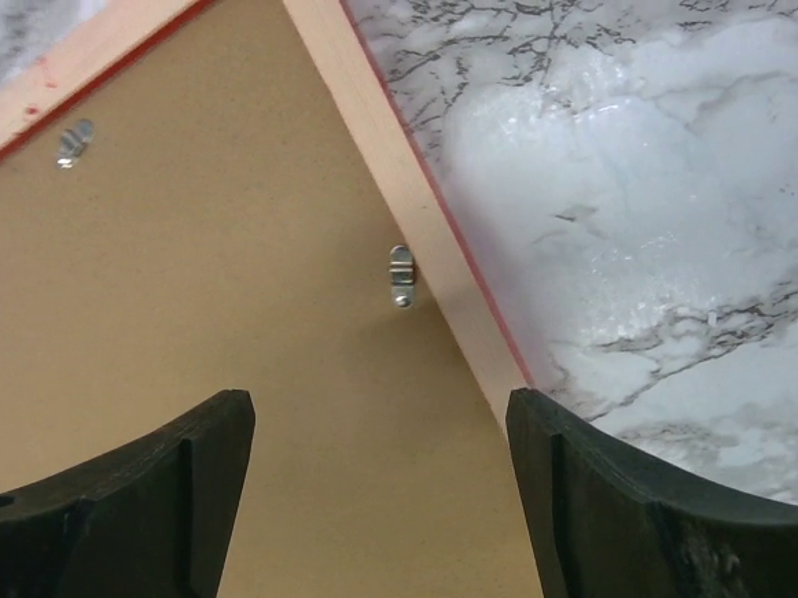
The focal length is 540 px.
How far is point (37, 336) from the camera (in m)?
0.238
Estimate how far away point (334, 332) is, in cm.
21.3
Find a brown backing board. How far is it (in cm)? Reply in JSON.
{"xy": [203, 259], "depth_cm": 21.5}
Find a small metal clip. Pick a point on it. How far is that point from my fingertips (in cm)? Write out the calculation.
Where the fingertips would meet: pixel (379, 403), depth ≈ 14.9 cm
Small metal clip: pixel (403, 268), depth ≈ 19.6 cm
Forward = object depth - fingertip depth = 19.6 - 14.9 = 4.7 cm
Right of the fingertips ≈ 0.6 cm
Down from the fingertips ≈ -4.3 cm
Total distance = √(forward² + right² + down²) = √(4.7² + 0.6² + (-4.3)²) = 6.4 cm
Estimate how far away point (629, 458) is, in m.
0.092
